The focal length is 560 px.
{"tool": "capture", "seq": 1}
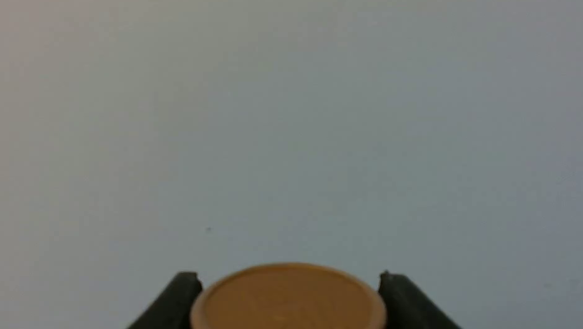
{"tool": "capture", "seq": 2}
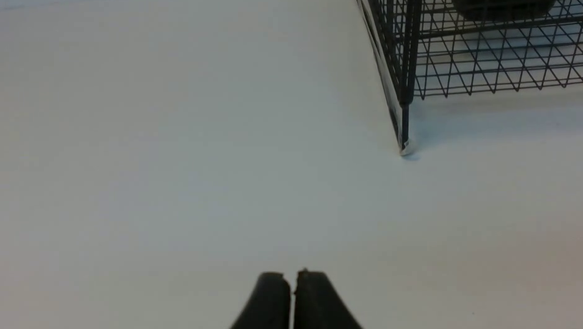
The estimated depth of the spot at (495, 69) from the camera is 15 inches.
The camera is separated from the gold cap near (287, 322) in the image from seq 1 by 4 inches.
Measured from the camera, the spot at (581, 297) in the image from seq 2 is 11 inches away.
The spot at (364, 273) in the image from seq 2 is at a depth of 11 inches.
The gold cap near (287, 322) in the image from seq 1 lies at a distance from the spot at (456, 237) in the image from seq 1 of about 11 inches.
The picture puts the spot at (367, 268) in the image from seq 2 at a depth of 11 inches.
